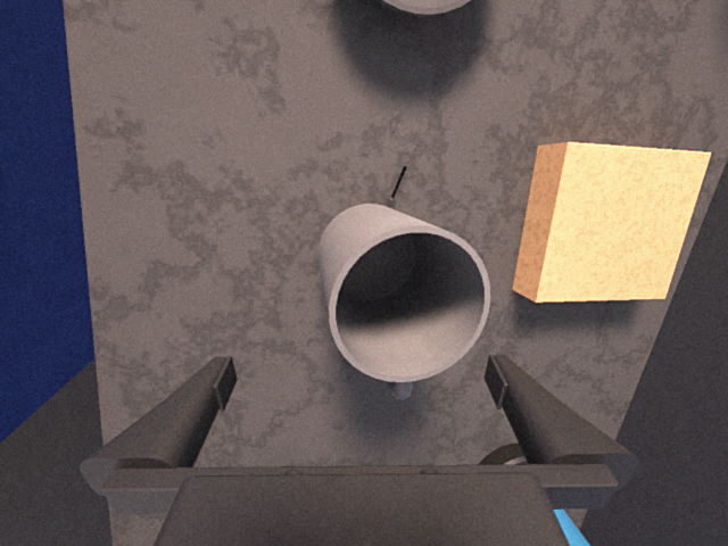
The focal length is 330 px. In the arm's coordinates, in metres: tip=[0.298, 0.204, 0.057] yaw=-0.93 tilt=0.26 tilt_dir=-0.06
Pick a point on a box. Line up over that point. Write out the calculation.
Box: pixel (605, 221)
Spot straight below the gripper: (332, 272)
Offset right in the image ≈ 0.203 m
Offset up in the image ≈ 0.037 m
Image right, in the arm's axes = (cos(yaw), sin(yaw)) = (cos(-0.93), sin(-0.93)) = (0.598, -0.802)
Image up, in the arm's axes = (-sin(yaw), cos(yaw)) = (0.802, 0.598)
Move = offset right · image right + offset up · image up = 0.203 · (0.598, -0.802) + 0.037 · (0.802, 0.598) = (0.151, -0.141) m
Goal = tip + move = (0.298, 0.204) + (0.151, -0.141) = (0.449, 0.063) m
Length of the move = √(0.151² + (-0.141)²) = 0.207 m
Lined up before moving (within 0.02 m)? 0.207 ≥ 0.02, so no
